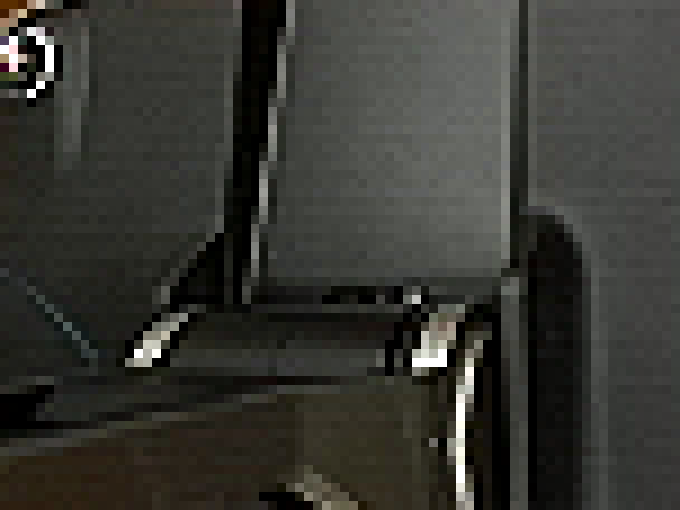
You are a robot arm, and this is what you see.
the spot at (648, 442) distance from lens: 372 millimetres
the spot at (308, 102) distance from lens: 543 millimetres
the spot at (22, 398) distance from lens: 285 millimetres
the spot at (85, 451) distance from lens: 199 millimetres
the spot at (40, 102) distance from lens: 612 millimetres
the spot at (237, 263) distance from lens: 522 millimetres
